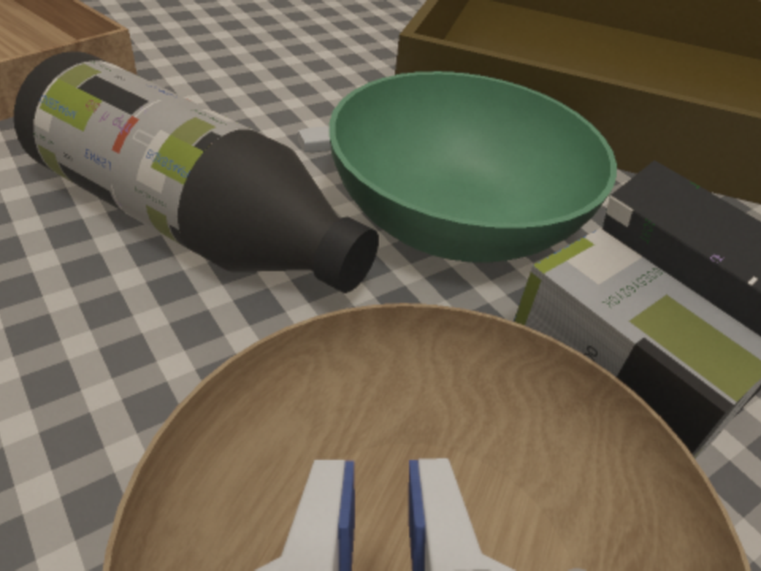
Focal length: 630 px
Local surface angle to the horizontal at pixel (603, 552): 33 deg
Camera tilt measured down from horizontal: 43 deg
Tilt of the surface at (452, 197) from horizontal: 0 deg
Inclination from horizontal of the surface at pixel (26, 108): 60 deg
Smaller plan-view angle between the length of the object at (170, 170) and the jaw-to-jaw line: 34 deg
